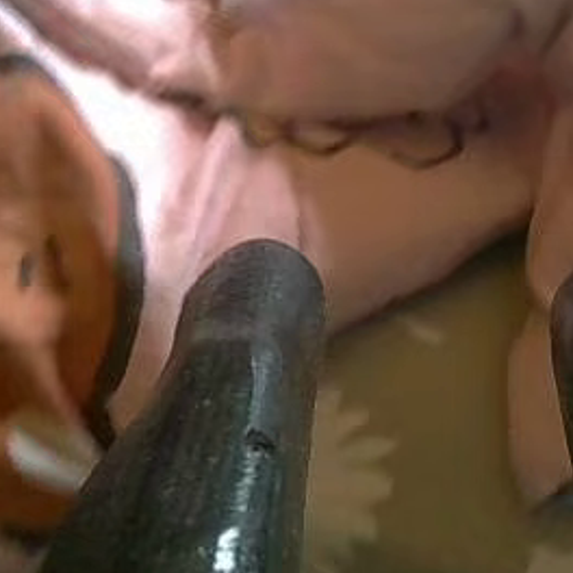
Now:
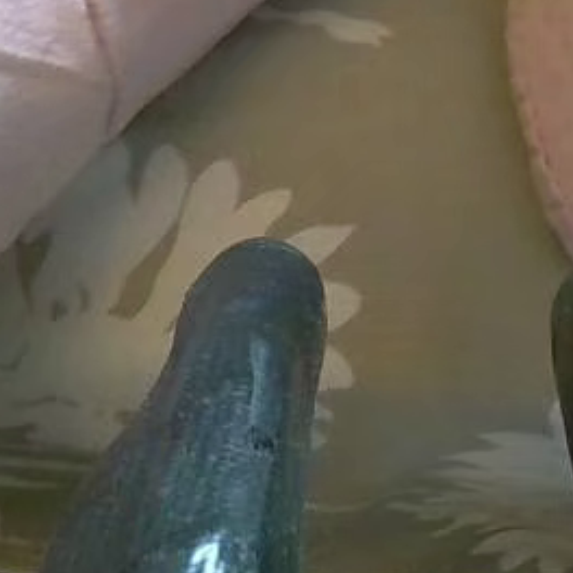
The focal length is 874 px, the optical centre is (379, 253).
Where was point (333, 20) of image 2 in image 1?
[415, 323]
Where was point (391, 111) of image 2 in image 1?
[435, 382]
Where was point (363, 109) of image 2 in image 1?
[420, 377]
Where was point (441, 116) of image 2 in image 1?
[463, 392]
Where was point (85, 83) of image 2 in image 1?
hidden
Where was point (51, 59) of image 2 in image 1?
hidden
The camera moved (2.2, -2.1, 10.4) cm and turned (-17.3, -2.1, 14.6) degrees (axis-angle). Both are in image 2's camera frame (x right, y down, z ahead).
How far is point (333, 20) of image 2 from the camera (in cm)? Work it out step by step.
In image 1: (415, 323)
Lens distortion: small
Corrected for the turn = (415, 323) rotated by (17.3, 2.1, -14.6) degrees = (431, 42)
Parallax in x = 431 - 333 = 98 px
Pixels from centre = 431 - 379 = 52 px
Depth = (focal length · move right - pixels from centre · move ahead) / parallax = (874 · 2.2 - 52 · 10.4) / 98 = (1922.8 - 540.8) / 98 = 1382 / 98 = 14.1 cm
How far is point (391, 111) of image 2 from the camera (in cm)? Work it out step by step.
In image 1: (435, 382)
Lens distortion: small
Corrected for the turn = (435, 382) rotated by (17.3, 2.1, -14.6) degrees = (465, 96)
Parallax in x = 465 - 391 = 74 px
Pixels from centre = 465 - 379 = 86 px
Depth = (focal length · move right - pixels from centre · move ahead) / parallax = (874 · 2.2 - 86 · 10.4) / 74 = (1922.8 - 894.4) / 74 = 1028.4 / 74 = 13.9 cm
